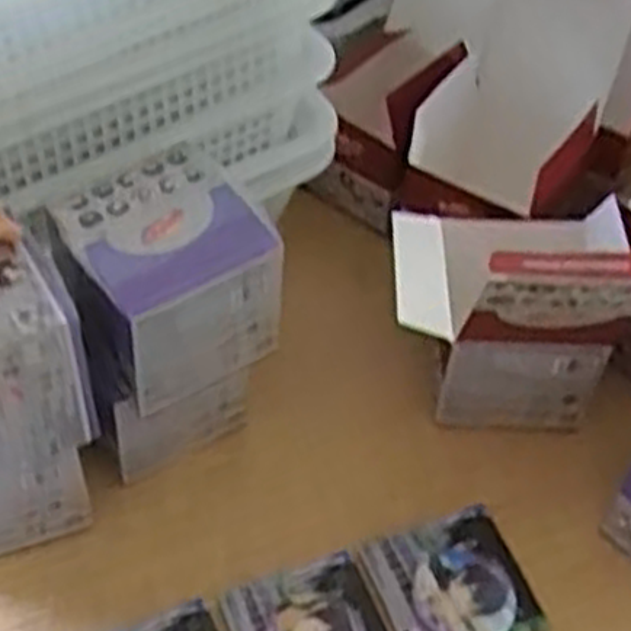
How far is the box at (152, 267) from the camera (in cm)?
59.8
